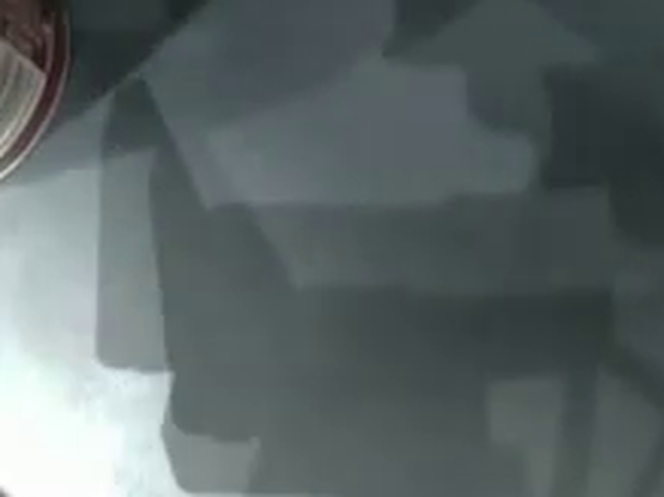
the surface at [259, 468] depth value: 20 centimeters
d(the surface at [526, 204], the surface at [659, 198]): 3 centimeters
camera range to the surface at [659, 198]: 22 centimeters
